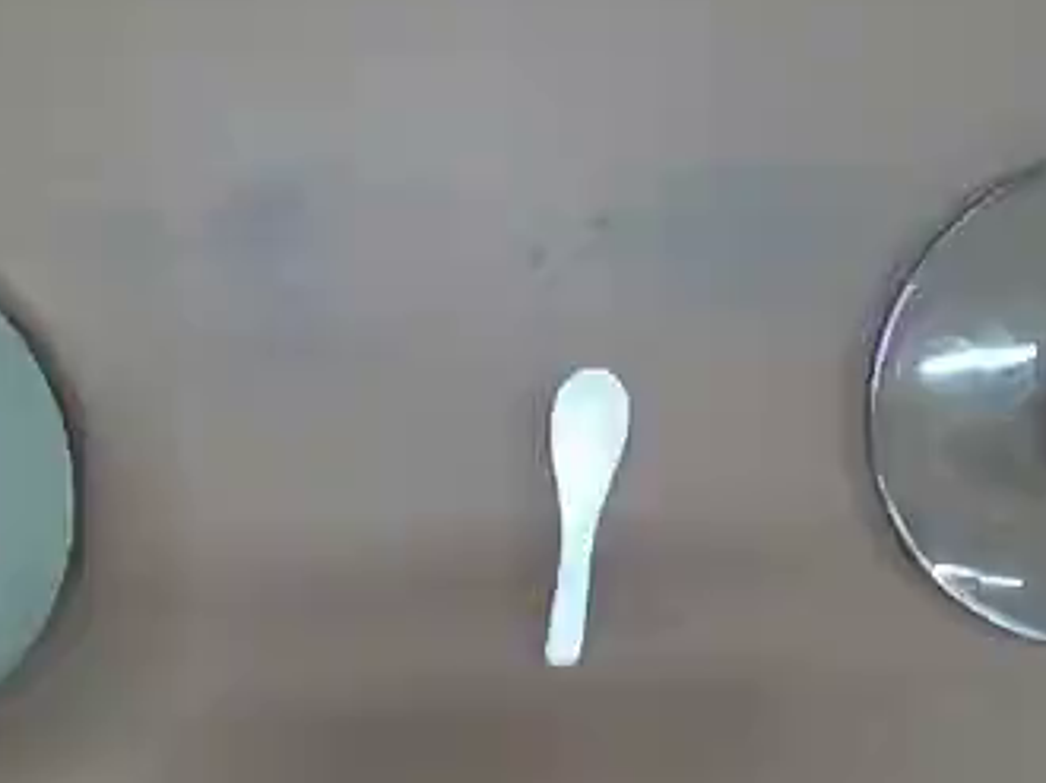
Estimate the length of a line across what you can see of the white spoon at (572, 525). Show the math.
Physical size ≈ 14.5 cm
Opposite edges: (549, 664), (598, 370)
Size in the image = √((598 - 549)² + (664 - 370)²) = 298 px
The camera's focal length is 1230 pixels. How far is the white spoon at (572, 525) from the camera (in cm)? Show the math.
Depth = focal length × physical size / size in the image = 1230 × 14.5 / 298 = 59.8 cm
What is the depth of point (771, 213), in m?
0.57
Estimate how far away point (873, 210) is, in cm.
57.0
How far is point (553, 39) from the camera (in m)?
0.56
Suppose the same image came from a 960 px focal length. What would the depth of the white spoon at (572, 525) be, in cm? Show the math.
Depth = focal length × physical size / size in the image = 960 × 14.5 / 298 = 46.7 cm
